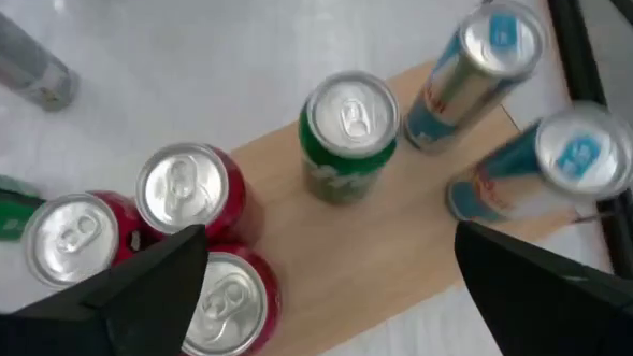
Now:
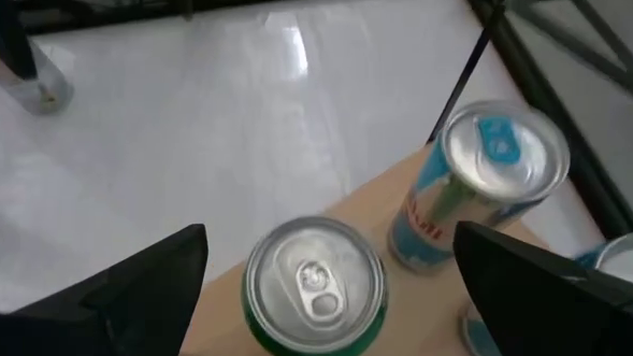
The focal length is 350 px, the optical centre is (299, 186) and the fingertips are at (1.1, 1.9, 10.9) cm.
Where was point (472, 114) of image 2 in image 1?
[487, 14]
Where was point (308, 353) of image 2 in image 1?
[343, 156]
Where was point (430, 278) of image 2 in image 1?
[431, 156]
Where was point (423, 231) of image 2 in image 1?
[433, 107]
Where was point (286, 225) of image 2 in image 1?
[334, 76]
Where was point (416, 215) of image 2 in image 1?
[430, 93]
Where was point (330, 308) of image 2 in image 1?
[360, 129]
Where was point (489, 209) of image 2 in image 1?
[485, 83]
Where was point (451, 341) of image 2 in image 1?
[438, 201]
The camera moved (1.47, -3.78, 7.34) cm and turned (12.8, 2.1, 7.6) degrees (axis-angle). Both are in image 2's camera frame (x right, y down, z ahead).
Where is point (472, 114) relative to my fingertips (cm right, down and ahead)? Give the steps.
Same point in image 1: (487, 14)
Lens distortion: small
Without the rotation = (487, 14) rotated by (-12.8, -2.1, -7.6) degrees = (439, 85)
Parallax in x = 439 - 472 = -33 px
Pixels from centre = 439 - 299 = 140 px
Depth = (focal length · move right - pixels from centre · move ahead) / parallax = (350 · 1.47 - 140 · 7.34) / (-33) = (514.5 - 1027.6) / (-33) = -513.1 / (-33) = 15.5 cm
Right of the camera = (x - centre x) · depth / focal length = (472 - 299) · 15.5 / 350 = 7.7 cm
Down from the camera = (y - centre y) · depth / focal length = (114 - 186) · 15.5 / 350 = -3.2 cm
From the fingertips = (right, down, depth) - fingertips = (7.7, -3.2, 15.5) - (1.1, 1.9, 10.9) = (6.6, -5.1, 4.6) cm
Would the fingertips close on that exact spot? no
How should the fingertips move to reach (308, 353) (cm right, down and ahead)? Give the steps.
Same point in image 1: (343, 156)
Lens distortion: small
Without the rotation = (343, 156) rotated by (-12.8, -2.1, -7.6) degrees = (331, 230)
Parallax in y = 230 - 353 = -123 px
Pixels from centre = 230 - 186 = 44 px
Depth = (focal length · move down - pixels from centre · move ahead) / parallax = (350 · (-3.78) - 44 · 7.34) / (-123) = (-1323 - 322.96) / (-123) = -1645.96 / (-123) = 13.4 cm
Right of the camera = (x - centre x) · depth / focal length = (308 - 299) · 13.4 / 350 = 0.3 cm
Down from the camera = (y - centre y) · depth / focal length = (353 - 186) · 13.4 / 350 = 6.4 cm
From the fingertips = (right, down, depth) - fingertips = (0.3, 6.4, 13.4) - (1.1, 1.9, 10.9) = (-0.8, 4.5, 2.5) cm
Would the fingertips close on that exact spot? no
